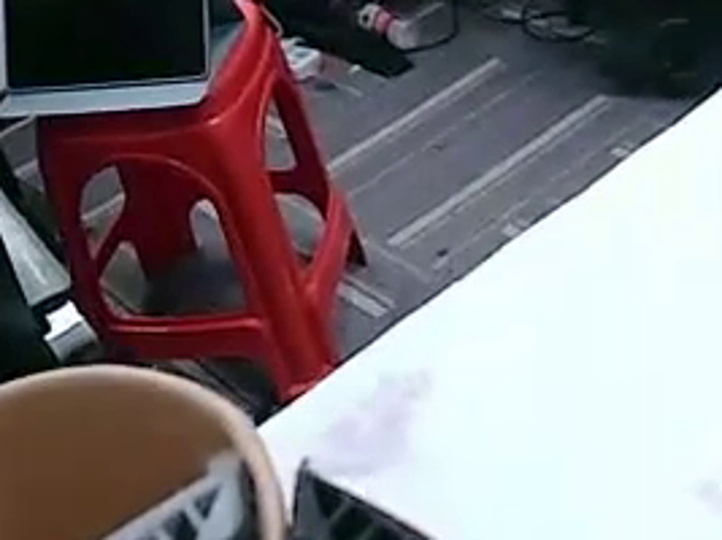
Question: please estimate depth for the spot at pixel <417, 103>
Use m.
Answer: approx. 1.91 meters

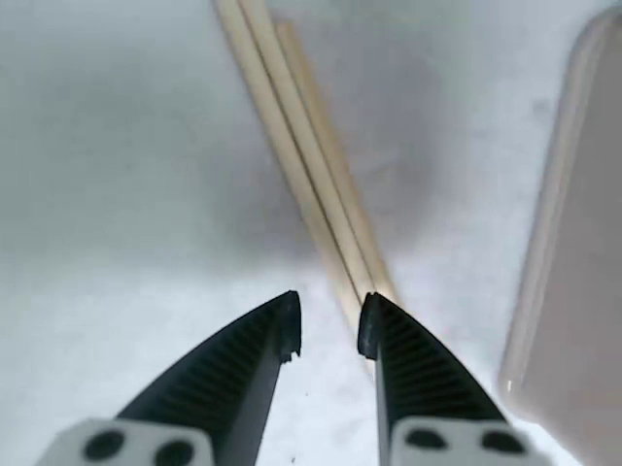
Question: please estimate depth for the spot at pixel <352, 369>
Use m.
Answer: approx. 0.16 meters

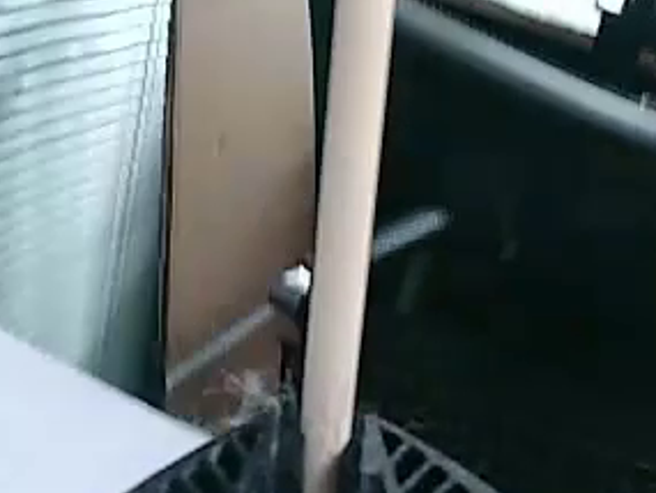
Question: please estimate depth for the spot at pixel <519, 355>
Use m.
Answer: approx. 0.66 meters

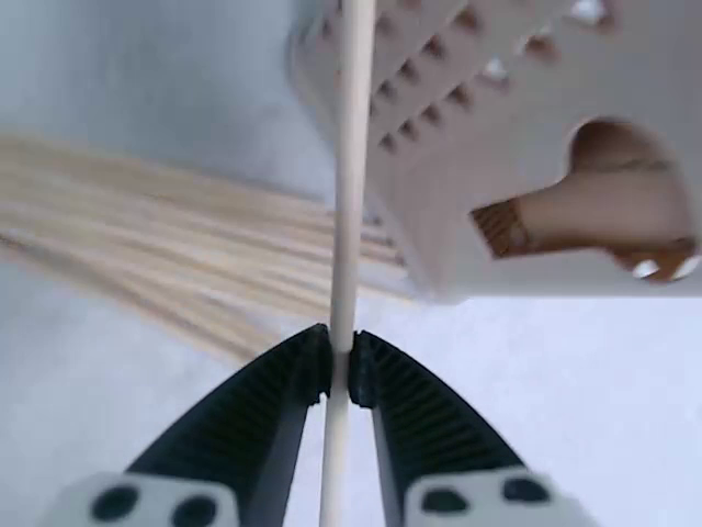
Question: please estimate depth for the spot at pixel <416, 329>
Use m.
Answer: approx. 0.25 meters

